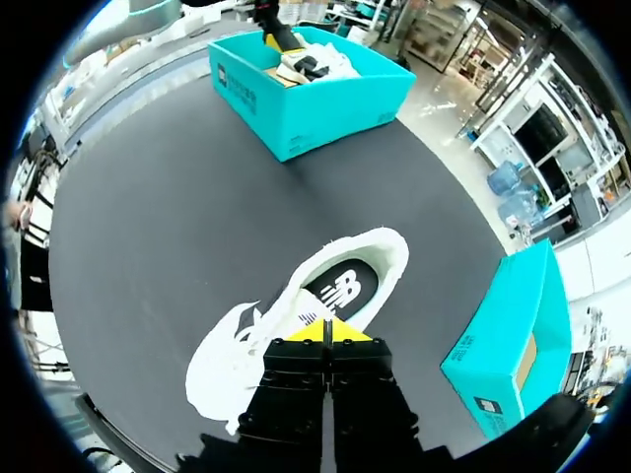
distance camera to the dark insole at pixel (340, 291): 222 mm
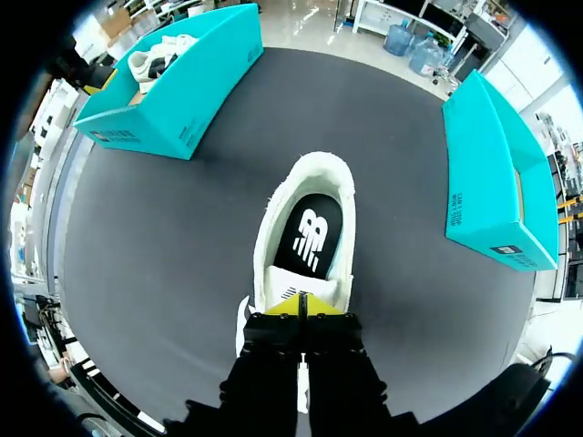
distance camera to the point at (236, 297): 222 mm
